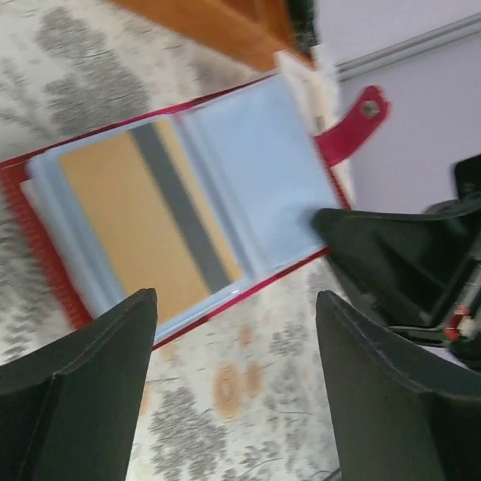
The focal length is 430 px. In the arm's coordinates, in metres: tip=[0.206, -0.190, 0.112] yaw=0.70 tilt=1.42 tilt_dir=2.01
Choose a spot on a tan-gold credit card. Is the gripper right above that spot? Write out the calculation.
Tan-gold credit card: at (130, 177)
Where the gripper would land: (37, 331)
Gap right in the image ≈ -0.001 m
Gap up in the image ≈ 0.066 m
Image right, in the arm's axes = (cos(yaw), sin(yaw)) = (cos(0.70), sin(0.70)) = (0.765, 0.644)
Image up, in the arm's axes = (-sin(yaw), cos(yaw)) = (-0.644, 0.765)
Move = gap right * image right + gap up * image up = -0.001 * (0.765, 0.644) + 0.066 * (-0.644, 0.765) = (-0.043, 0.050) m
Goal = tip + move = (0.206, -0.190) + (-0.043, 0.050) = (0.163, -0.140) m
Length of the move = sqrt((-0.043)^2 + 0.050^2) = 0.066 m
Lined up (within 0.02 m)? 0.066 >= 0.02, so no
